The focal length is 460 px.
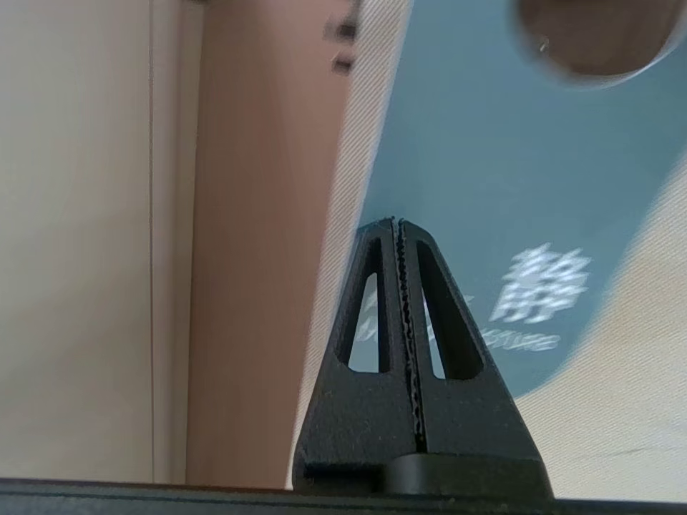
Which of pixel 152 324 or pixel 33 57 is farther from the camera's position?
pixel 152 324

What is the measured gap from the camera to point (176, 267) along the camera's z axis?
1.933ft

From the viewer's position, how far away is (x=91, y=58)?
0.411 metres

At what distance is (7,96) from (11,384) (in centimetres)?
27.7

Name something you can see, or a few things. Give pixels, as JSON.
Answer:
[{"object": "sign", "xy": [499, 172]}]

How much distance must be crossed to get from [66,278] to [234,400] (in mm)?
285

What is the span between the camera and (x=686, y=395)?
179 millimetres

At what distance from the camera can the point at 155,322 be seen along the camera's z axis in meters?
0.592

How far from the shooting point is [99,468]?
595 mm

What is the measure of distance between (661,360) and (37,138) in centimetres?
47.1

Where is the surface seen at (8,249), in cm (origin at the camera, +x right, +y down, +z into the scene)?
(-30.1, -0.7, 41.6)

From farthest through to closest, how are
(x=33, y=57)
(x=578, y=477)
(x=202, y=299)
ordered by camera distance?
(x=202, y=299) → (x=33, y=57) → (x=578, y=477)

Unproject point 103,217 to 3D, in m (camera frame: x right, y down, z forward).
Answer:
(-0.250, -0.041, 0.483)

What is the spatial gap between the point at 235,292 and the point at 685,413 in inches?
19.09

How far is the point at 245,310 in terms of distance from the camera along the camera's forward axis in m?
0.584

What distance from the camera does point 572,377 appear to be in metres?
0.197

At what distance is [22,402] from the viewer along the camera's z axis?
0.475 metres

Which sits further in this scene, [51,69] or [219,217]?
[219,217]
